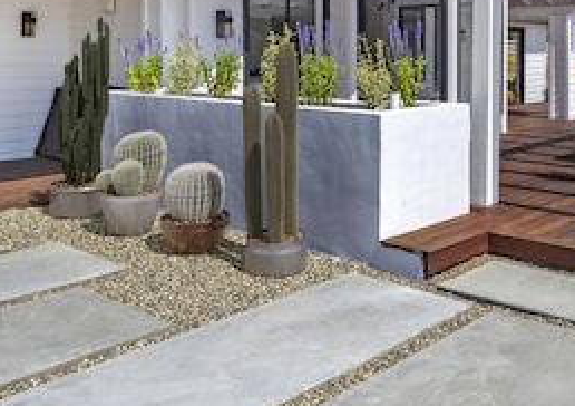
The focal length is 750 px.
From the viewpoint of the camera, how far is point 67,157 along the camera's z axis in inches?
299

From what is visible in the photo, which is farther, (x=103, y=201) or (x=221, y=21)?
(x=221, y=21)

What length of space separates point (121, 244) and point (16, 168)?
3655 millimetres

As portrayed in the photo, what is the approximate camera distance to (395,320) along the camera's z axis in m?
4.66

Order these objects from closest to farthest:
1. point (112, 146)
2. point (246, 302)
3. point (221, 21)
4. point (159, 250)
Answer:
point (246, 302) → point (159, 250) → point (112, 146) → point (221, 21)

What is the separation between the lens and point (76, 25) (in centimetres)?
1057

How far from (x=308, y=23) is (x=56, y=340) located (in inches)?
313

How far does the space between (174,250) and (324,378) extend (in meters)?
2.65

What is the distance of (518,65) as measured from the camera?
17479 millimetres

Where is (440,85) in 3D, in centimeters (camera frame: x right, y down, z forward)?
(259, -197, 1239)

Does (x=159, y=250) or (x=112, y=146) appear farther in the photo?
(x=112, y=146)

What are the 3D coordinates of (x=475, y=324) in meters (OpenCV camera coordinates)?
(1.12, 0.71, 4.48)

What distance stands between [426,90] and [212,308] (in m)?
8.69

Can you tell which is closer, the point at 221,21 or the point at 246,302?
the point at 246,302

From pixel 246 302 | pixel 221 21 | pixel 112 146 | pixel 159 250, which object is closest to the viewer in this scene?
pixel 246 302

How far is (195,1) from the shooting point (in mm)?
9903

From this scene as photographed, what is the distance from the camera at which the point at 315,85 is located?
21.6 feet

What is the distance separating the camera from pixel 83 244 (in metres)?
6.74

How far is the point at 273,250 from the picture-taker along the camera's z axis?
5.62 m

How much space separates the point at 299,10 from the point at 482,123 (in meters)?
5.57

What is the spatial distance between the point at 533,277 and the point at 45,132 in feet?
24.2

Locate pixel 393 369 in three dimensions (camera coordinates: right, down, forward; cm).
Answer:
(55, 84, 396)

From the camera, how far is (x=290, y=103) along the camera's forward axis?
5.55 meters
